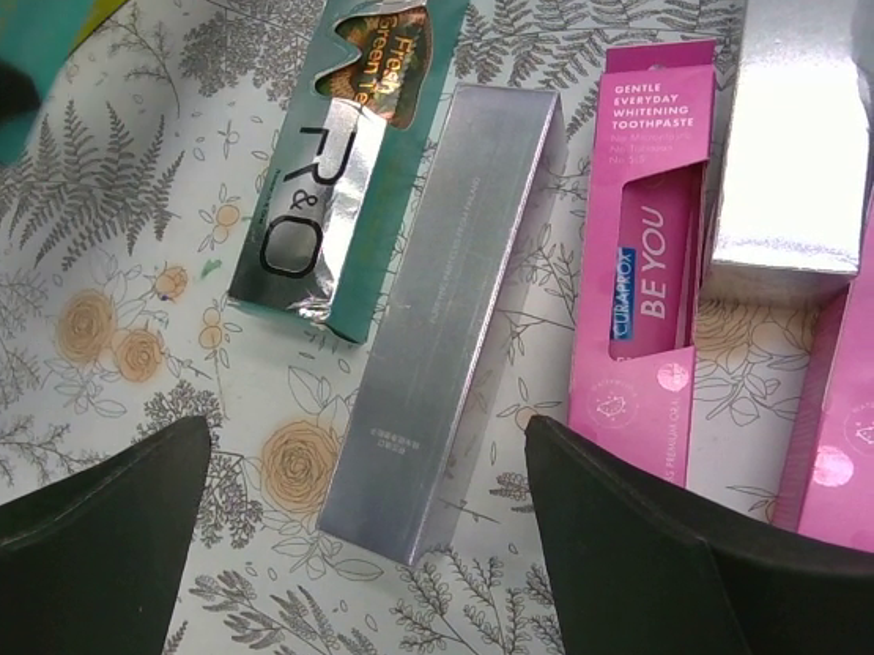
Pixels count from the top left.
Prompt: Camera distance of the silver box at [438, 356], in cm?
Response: 20.8 centimeters

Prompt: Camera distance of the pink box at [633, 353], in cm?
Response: 20.0 centimeters

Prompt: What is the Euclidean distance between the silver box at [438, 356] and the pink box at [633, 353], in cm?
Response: 6.3 centimeters

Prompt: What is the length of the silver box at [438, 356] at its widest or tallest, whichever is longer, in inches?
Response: 6.5 inches

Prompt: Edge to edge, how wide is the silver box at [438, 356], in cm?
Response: 4.6 centimeters

